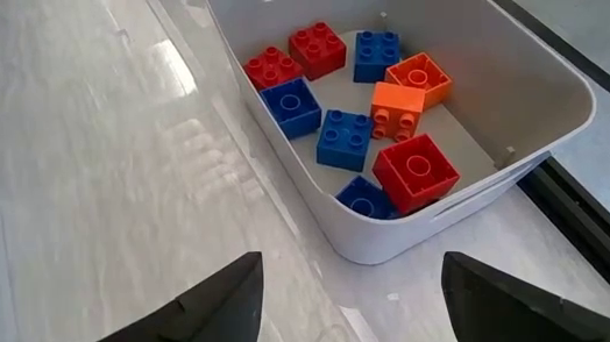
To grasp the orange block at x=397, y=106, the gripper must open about 1.2 inches.
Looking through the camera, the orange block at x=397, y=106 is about 9.3 inches away.
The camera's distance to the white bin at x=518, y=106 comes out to 8.6 inches.
